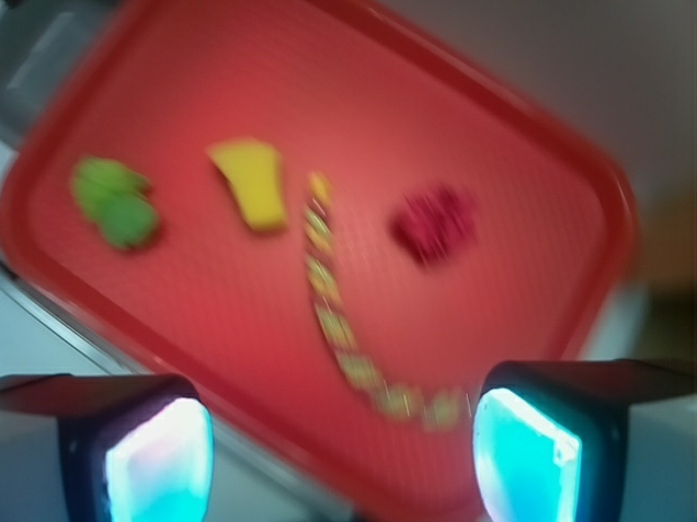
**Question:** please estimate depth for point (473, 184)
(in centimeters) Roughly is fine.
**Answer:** 31 cm.

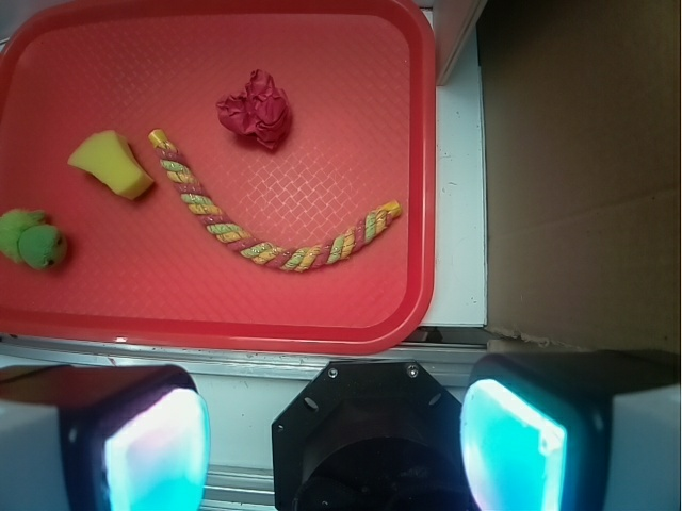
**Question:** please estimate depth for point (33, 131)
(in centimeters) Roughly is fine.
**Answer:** 32 cm.

